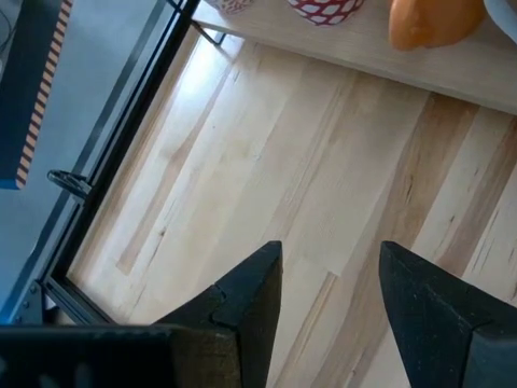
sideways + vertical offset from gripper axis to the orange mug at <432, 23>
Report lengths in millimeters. Right by 75 mm, up by 85 mm
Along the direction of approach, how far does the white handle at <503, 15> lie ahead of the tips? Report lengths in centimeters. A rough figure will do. Approx. 13 cm
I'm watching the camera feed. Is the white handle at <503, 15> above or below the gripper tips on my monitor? Above
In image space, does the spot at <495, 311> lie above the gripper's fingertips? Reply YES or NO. NO
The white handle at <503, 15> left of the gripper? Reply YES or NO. NO
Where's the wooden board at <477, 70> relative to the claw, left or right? Right
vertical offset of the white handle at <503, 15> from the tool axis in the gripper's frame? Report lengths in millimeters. Up by 86 mm
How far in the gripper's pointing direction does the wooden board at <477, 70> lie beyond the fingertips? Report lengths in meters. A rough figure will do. Approx. 0.18 m
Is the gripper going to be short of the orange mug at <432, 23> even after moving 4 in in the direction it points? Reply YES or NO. YES
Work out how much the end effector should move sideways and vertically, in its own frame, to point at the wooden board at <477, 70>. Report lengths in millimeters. Right by 120 mm, up by 56 mm
